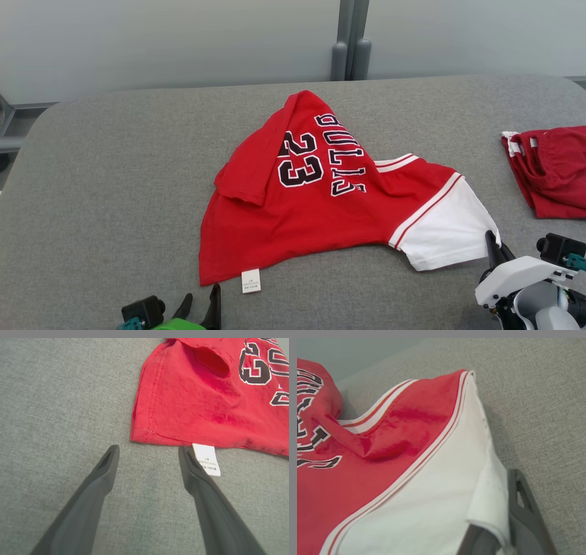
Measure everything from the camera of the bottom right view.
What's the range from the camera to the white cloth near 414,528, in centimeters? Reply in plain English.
The camera is separated from the white cloth near 414,528 by 14.0 centimeters.
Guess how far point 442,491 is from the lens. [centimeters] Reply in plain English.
From the viewpoint of this photo, point 442,491 is 15.7 centimeters away.
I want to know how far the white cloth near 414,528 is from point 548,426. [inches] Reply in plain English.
Taking depth into account, the white cloth near 414,528 and point 548,426 are 4.4 inches apart.
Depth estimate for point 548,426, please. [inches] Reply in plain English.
Point 548,426 is at a depth of 6.6 inches.
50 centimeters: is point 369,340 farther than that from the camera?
Yes.
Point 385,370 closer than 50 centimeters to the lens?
Yes.
